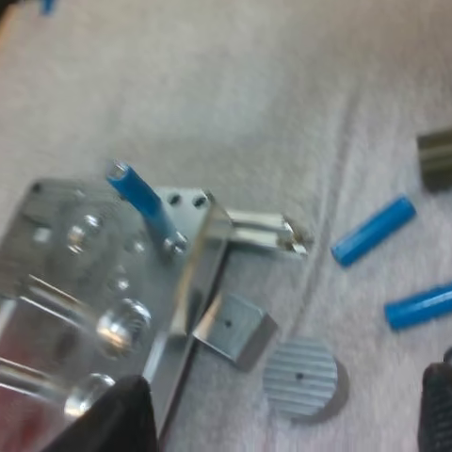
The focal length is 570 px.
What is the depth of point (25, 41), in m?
0.717
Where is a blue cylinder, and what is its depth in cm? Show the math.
Position in the image: (388, 220)
Edge pixels: (335, 259), (411, 203)
Size in pixels = √((411 − 335)² + (259 − 203)²) = 94 px
Physical size ≈ 6.6 cm
Depth = focal length × physical size / size in pixels = 570 × 6.6 / 94 = 40.0 cm
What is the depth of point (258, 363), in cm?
40.2
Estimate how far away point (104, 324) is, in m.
0.395
